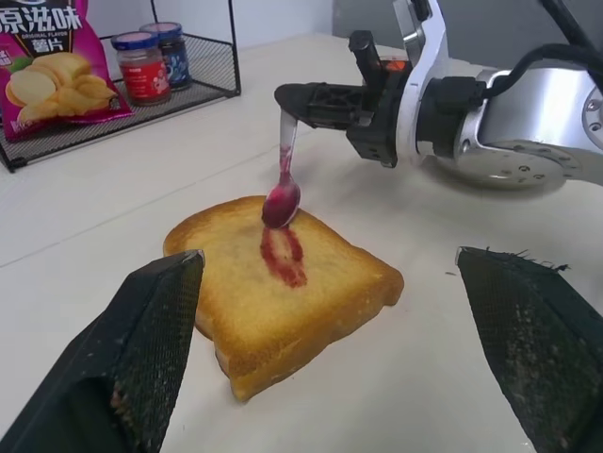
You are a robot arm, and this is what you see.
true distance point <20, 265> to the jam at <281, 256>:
18.7 centimeters.
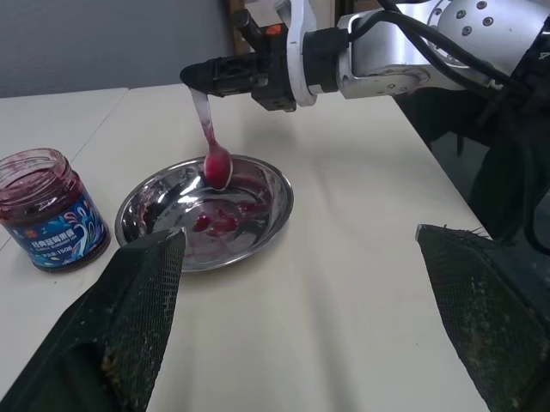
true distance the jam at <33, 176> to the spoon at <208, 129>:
13.4 centimeters.
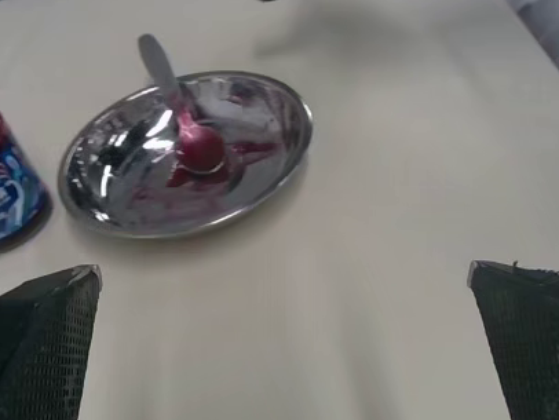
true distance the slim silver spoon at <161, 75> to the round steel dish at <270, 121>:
8.1 centimeters.
